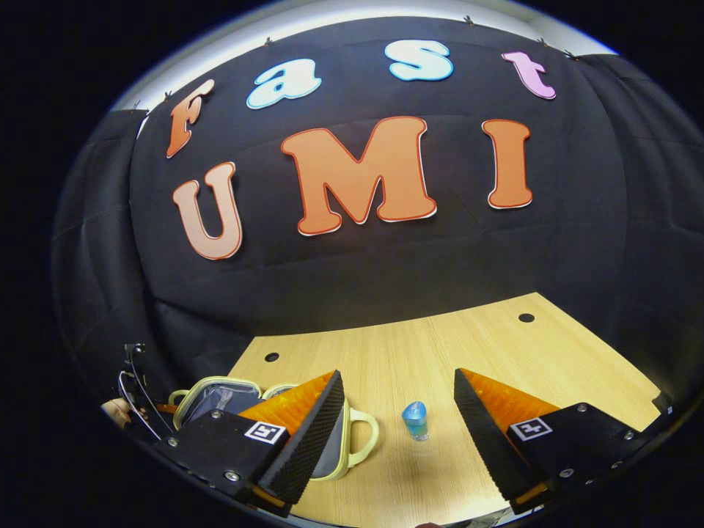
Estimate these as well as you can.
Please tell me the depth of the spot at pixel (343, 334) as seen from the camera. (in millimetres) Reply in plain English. The spot at pixel (343, 334) sits about 761 mm away.
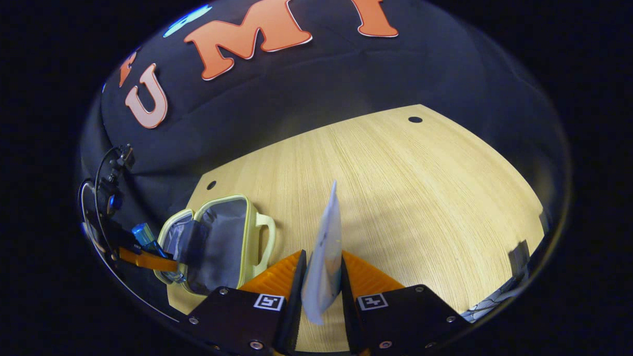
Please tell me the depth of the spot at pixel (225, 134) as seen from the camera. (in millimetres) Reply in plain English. The spot at pixel (225, 134) sits about 563 mm away.
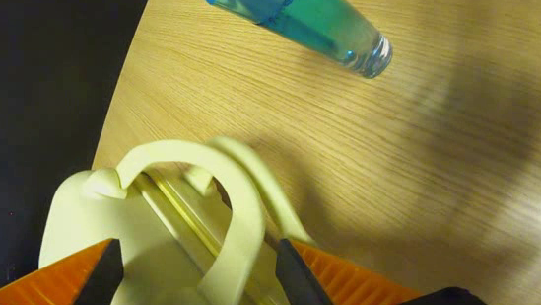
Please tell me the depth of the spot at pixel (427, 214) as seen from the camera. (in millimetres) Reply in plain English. The spot at pixel (427, 214) sits about 180 mm away.
